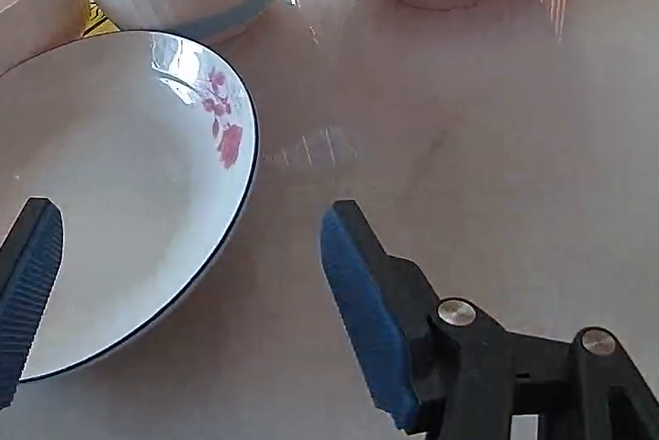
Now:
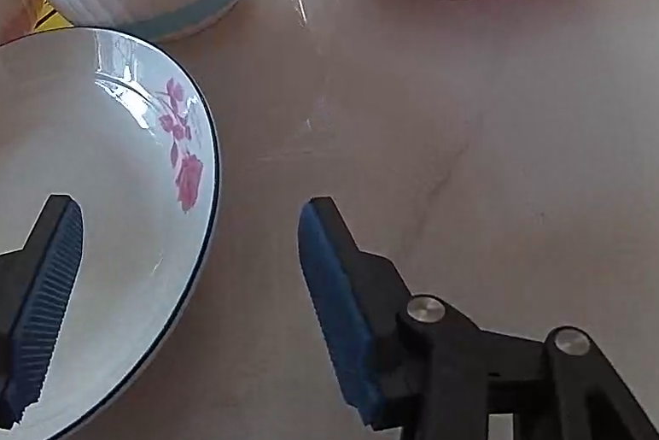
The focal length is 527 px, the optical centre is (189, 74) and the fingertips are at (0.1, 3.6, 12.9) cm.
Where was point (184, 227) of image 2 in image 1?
[225, 181]
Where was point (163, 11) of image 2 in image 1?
[205, 15]
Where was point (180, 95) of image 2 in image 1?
[221, 80]
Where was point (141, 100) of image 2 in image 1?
[185, 87]
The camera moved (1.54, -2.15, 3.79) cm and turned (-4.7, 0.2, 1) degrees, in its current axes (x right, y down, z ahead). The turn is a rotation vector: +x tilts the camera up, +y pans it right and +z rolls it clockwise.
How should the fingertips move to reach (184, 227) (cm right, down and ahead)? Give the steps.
Same point in image 1: (225, 181)
Lens distortion: small
With the camera's turn undone = (225, 181) rotated by (4.7, -0.2, -1) degrees = (224, 136)
Shift in y = 136 - 227 = -91 px
Pixels from centre = 136 - 74 = 62 px
Depth = (focal length * move down - pixels from centre * move ahead) / shift = (527 * (-2.15) - 62 * 3.79) / (-91) = (-1133.05 - 234.98) / (-91) = -1368.03 / (-91) = 15.0 cm
Right of the camera: about -0.1 cm
Down from the camera: about 4.5 cm
Offset = (right, down, depth) - fingertips = (-0.1, 4.5, 15.0) - (0.1, 3.6, 12.9) = (-0.2, 0.9, 2.1) cm
Would closing now pinch that exact spot? no
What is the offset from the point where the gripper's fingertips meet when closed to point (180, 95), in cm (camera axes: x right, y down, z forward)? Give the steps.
Same point in image 1: (221, 80)
Lens distortion: small
With the camera's turn undone = (221, 80) rotated by (4.7, -0.2, -1) degrees = (219, 36)
Shift in y = 36 - 95 = -59 px
Pixels from centre = 36 - 74 = -38 px
Depth = (focal length * move down - pixels from centre * move ahead) / shift = (527 * (-2.15) - (-38) * 3.79) / (-59) = (-1133.05 - (-144.02)) / (-59) = -989.03 / (-59) = 16.8 cm
Right of the camera = (x - centre x) * depth / focal length = (180 - 189) * 16.8 / 527 = -0.3 cm
Down from the camera = (y - centre y) * depth / focal length = (95 - 74) * 16.8 / 527 = 0.7 cm
Offset = (right, down, depth) - fingertips = (-0.3, 0.7, 16.8) - (0.1, 3.6, 12.9) = (-0.4, -2.9, 3.9) cm
Would closing now pinch that exact spot? no
